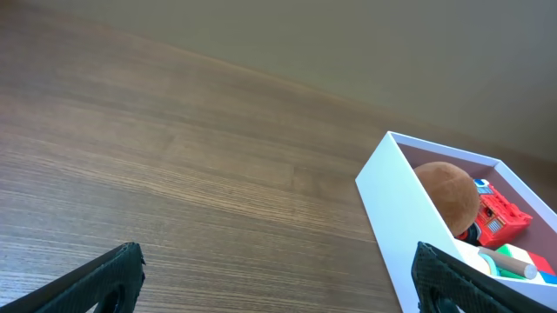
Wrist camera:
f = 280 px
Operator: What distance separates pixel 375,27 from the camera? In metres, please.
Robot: 0.551 metres
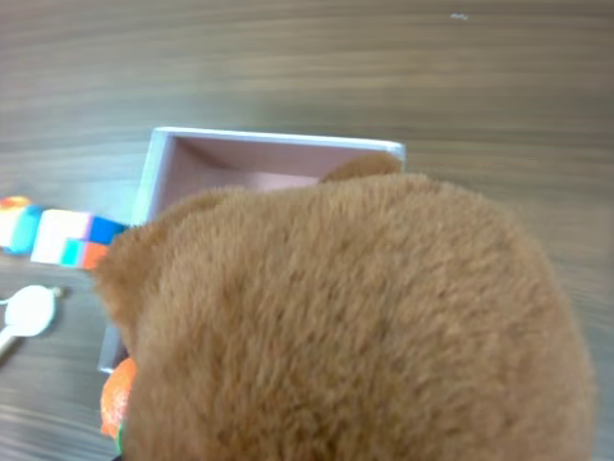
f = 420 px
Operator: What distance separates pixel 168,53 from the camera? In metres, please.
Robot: 0.470 metres
